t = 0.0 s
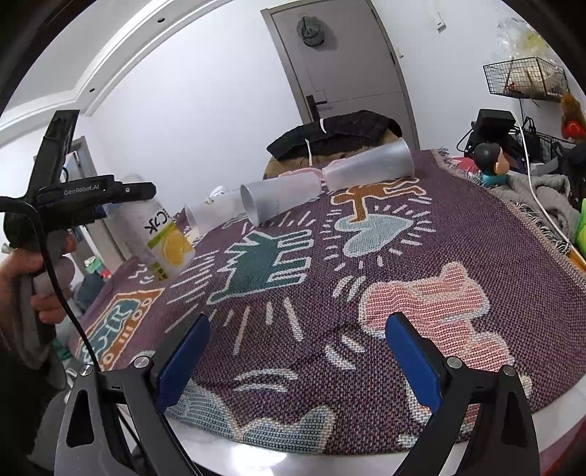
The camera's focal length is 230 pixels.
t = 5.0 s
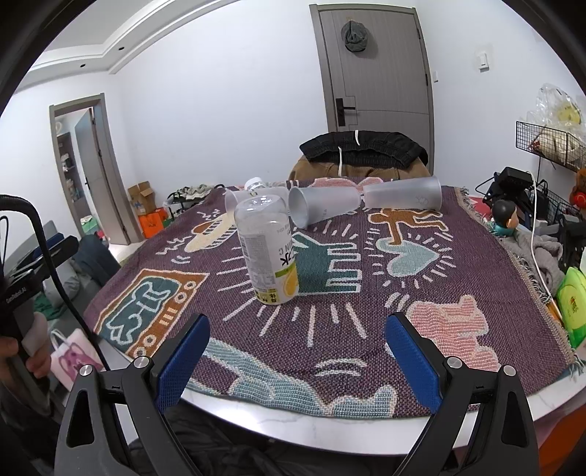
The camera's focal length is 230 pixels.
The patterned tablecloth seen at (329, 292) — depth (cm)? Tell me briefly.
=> Somewhere near 28.7 centimeters.
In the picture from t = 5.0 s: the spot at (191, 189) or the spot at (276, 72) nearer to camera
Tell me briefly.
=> The spot at (276, 72) is nearer the lens.
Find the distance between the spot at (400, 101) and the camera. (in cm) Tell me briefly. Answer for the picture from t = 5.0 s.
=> 133.4 centimeters.
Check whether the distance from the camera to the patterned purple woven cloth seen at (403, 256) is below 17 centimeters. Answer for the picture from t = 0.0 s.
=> no
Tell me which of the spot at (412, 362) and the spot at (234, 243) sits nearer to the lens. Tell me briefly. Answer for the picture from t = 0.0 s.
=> The nearer one is the spot at (412, 362).
